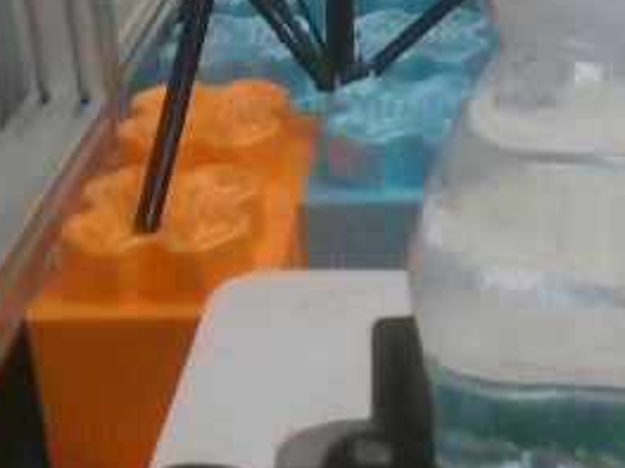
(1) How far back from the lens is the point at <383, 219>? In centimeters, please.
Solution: approximately 97.9 centimeters
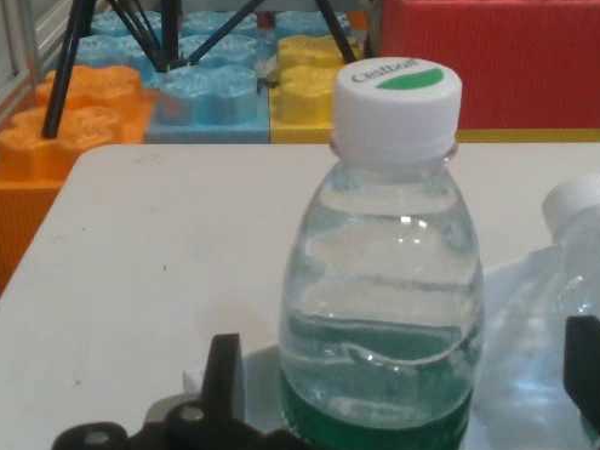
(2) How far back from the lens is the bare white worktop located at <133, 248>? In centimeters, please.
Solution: approximately 45.7 centimeters
